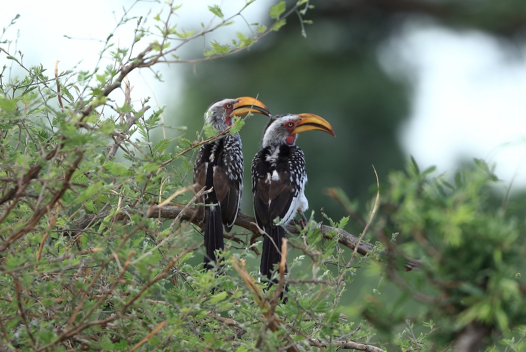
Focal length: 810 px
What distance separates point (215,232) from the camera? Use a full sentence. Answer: The scene depth at point (215,232) is 1.76 metres.
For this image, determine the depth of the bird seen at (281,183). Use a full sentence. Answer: From the lens, the bird seen at (281,183) is about 1.84 metres away.
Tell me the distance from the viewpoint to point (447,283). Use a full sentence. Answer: From the viewpoint of this photo, point (447,283) is 0.98 metres away.
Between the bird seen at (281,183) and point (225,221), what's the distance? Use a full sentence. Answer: As the crow flies, the bird seen at (281,183) to point (225,221) is 0.16 metres.
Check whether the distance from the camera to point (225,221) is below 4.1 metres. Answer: yes
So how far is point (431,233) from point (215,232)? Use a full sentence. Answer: The straight-line distance between point (431,233) and point (215,232) is 0.83 metres.
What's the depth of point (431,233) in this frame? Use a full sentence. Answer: The z-distance from the camera to point (431,233) is 0.99 metres.
